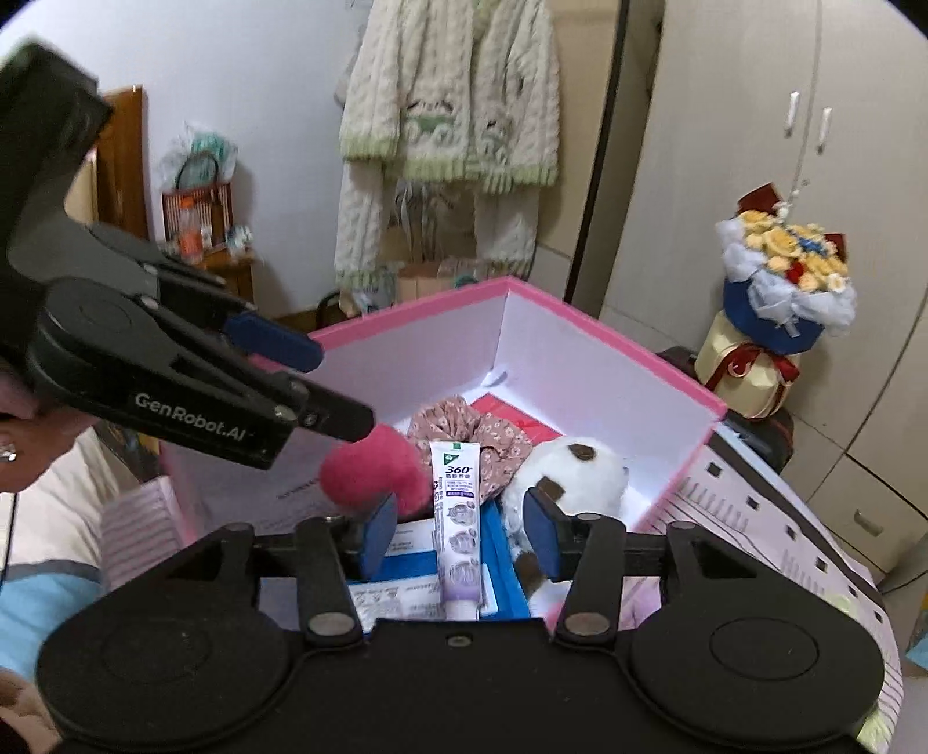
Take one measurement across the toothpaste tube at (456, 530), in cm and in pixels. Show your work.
Real size ≈ 2.4 cm
Edge pixels: (435, 531), (479, 530)
Size in pixels = √((479 − 435)² + (531 − 530)²) = 44 px
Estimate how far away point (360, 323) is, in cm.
26.8
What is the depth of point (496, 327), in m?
0.371
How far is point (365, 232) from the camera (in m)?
0.964
